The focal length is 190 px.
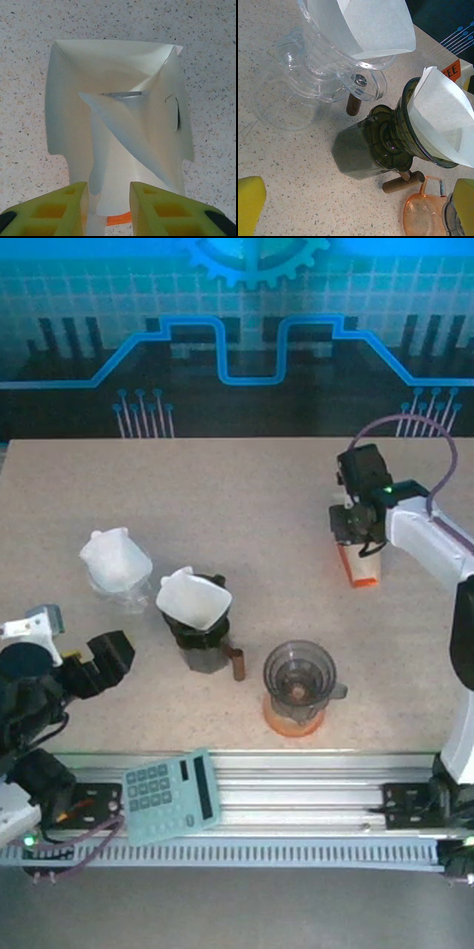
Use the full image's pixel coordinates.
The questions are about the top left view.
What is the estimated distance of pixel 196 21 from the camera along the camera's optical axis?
22.5cm

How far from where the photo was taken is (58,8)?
0.684ft

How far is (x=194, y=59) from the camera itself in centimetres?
22.1

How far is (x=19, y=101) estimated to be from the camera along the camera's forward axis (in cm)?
19.5

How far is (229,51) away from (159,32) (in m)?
0.083

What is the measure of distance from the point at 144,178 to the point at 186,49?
5.84 inches

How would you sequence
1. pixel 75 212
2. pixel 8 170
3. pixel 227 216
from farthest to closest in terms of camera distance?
pixel 227 216 > pixel 8 170 > pixel 75 212

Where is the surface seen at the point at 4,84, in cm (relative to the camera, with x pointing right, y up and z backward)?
(-12.0, 3.5, -19.4)

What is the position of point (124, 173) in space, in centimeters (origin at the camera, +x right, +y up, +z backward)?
(0.6, -5.5, -19.1)

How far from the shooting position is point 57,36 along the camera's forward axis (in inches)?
8.08

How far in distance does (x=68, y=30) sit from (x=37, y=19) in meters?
0.036

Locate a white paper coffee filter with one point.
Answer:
[115,142]

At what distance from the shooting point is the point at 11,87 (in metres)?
0.195

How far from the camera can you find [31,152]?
7.53 inches

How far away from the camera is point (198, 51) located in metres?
0.222

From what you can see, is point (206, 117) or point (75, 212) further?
point (206, 117)

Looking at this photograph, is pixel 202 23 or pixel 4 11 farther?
pixel 202 23

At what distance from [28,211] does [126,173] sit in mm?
136
